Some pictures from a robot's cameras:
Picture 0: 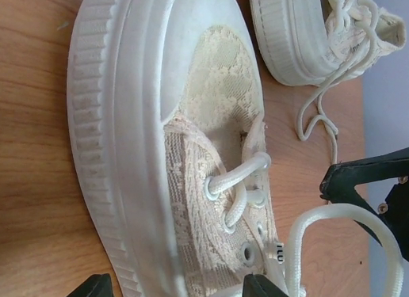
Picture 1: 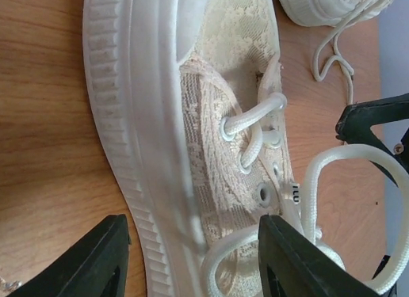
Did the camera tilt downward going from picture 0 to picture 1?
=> yes
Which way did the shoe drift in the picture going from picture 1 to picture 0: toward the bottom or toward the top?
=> toward the bottom
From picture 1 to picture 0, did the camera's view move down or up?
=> up
